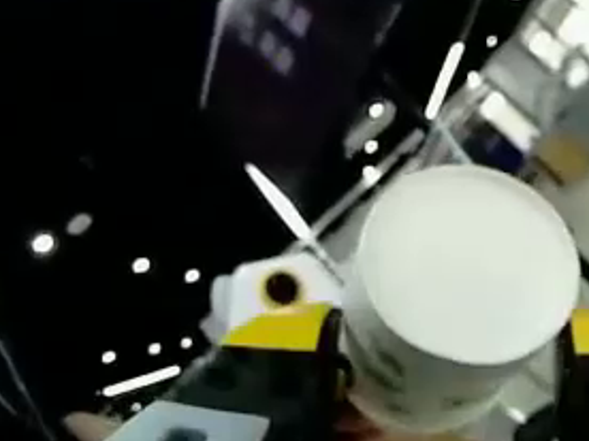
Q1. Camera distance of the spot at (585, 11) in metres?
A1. 4.22

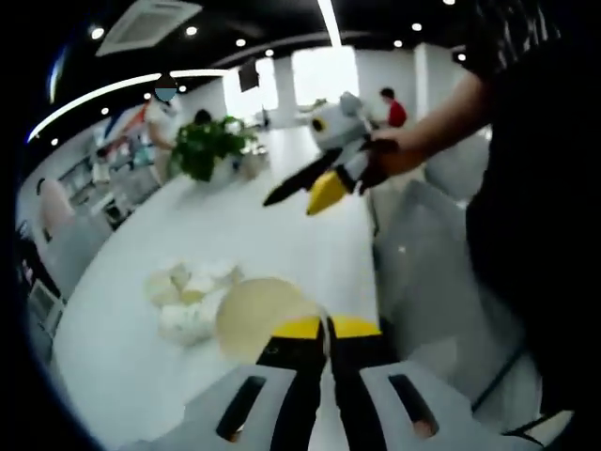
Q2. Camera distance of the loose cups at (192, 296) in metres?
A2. 0.25

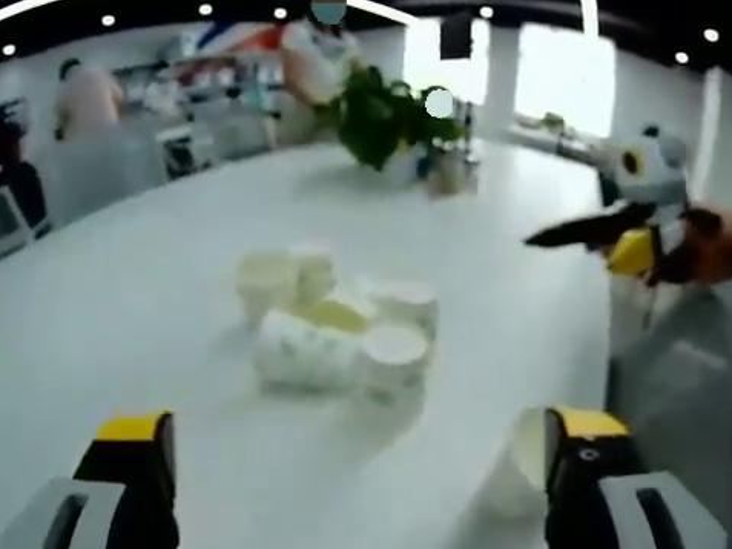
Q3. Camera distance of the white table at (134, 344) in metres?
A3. 0.32

